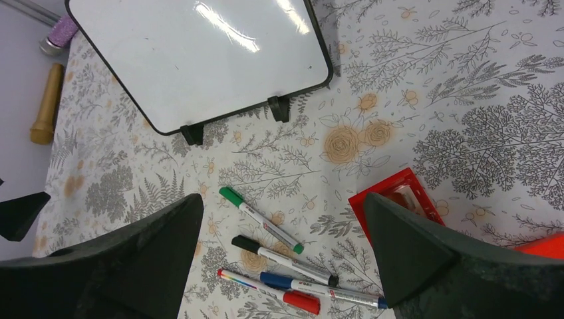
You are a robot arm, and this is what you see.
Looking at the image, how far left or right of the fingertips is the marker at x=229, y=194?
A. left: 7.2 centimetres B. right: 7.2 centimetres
A.
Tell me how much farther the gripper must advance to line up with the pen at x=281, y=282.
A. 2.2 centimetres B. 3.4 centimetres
A.
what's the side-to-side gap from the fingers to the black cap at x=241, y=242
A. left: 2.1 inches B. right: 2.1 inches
A.
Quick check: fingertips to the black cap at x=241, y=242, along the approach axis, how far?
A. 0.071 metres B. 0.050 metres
A.
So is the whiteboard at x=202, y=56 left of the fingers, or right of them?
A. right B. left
B.
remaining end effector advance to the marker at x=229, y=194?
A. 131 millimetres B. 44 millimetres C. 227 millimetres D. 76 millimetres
A.
